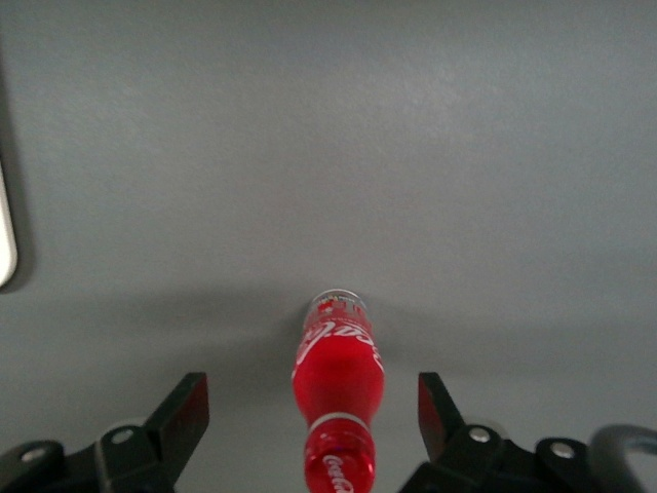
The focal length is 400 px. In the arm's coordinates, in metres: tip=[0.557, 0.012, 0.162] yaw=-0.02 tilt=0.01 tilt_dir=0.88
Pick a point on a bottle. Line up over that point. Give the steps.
Bottle: pixel (339, 369)
Going straight down, the gripper lands at: (321, 287)
Error right in the picture ~ 0.012 m
Error up in the picture ~ -0.012 m
Picture right, in the arm's axes = (cos(yaw), sin(yaw)) = (cos(-0.02), sin(-0.02)) = (1.000, -0.020)
Picture up, in the arm's axes = (-sin(yaw), cos(yaw)) = (0.020, 1.000)
Move = error right * picture right + error up * picture up = 0.012 * (1.000, -0.020) + (-0.012) * (0.020, 1.000) = (0.012, -0.012) m
Target = tip + move = (0.557, 0.012) + (0.012, -0.012) = (0.569, 0.000) m
Length of the move = sqrt(0.012**2 + (-0.012)**2) = 0.017 m
Lined up already (within 0.02 m)? 0.017 < 0.02, so yes
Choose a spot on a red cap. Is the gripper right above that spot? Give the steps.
Red cap: pixel (339, 446)
Going straight down, the gripper lands at: (321, 287)
Error right in the picture ~ 0.011 m
Error up in the picture ~ -0.019 m
Picture right, in the arm's axes = (cos(yaw), sin(yaw)) = (cos(-0.02), sin(-0.02)) = (1.000, -0.020)
Picture up, in the arm's axes = (-sin(yaw), cos(yaw)) = (0.020, 1.000)
Move = error right * picture right + error up * picture up = 0.011 * (1.000, -0.020) + (-0.019) * (0.020, 1.000) = (0.011, -0.019) m
Target = tip + move = (0.557, 0.012) + (0.011, -0.019) = (0.568, -0.007) m
Length of the move = sqrt(0.011**2 + (-0.019)**2) = 0.022 m
Lined up (within 0.02 m)? 0.022 >= 0.02, so no
